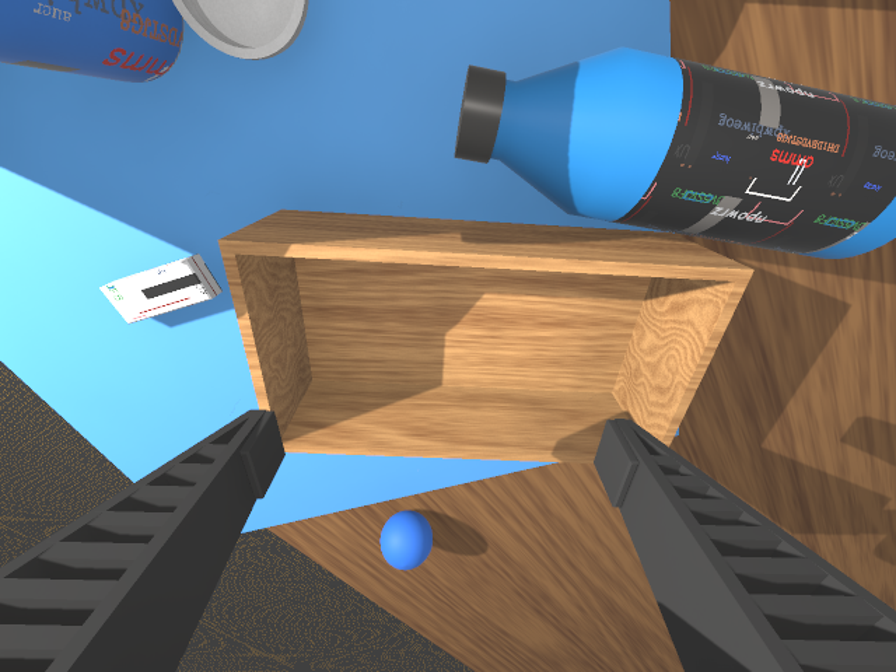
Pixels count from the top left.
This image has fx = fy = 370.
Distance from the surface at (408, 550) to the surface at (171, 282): 22.4 cm
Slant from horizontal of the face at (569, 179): 44 deg
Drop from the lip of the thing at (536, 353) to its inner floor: 5.3 cm
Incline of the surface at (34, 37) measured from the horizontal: 90 deg
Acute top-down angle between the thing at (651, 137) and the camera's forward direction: 80 deg
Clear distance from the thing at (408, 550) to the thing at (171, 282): 19.6 cm
